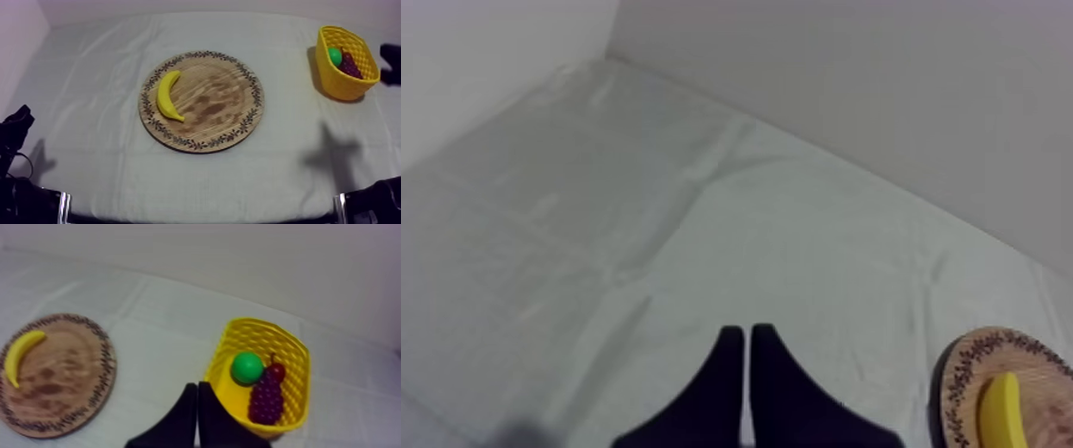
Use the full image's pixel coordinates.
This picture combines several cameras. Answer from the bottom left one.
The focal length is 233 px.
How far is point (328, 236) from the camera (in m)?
0.512
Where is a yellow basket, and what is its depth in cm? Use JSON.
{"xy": [266, 331], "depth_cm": 46.9}
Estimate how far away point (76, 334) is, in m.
0.472
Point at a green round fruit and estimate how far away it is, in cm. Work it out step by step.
Position in the image: (247, 367)
Endpoints: (232, 361), (260, 376)
Span in pixels = √((260 − 232)² + (376 − 361)²) = 32 px
True span ≈ 6.3 cm
Distance from the camera = focal length × true span / span in pixels = 233 × 6.3 / 32 = 45.9 cm
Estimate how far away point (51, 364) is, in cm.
41.3
